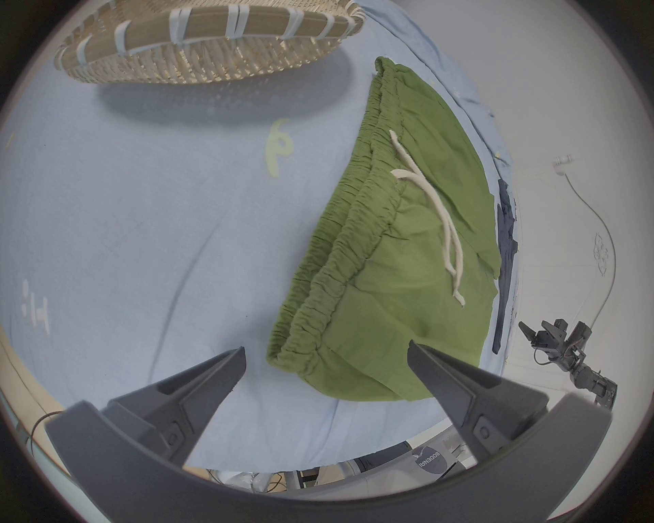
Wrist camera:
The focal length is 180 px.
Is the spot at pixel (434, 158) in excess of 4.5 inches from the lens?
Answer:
yes
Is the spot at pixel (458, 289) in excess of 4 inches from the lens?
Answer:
yes
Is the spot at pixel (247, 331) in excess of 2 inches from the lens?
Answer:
yes
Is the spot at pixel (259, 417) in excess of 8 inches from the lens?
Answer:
no
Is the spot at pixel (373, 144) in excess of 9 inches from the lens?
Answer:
no
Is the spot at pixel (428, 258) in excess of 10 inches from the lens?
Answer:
no
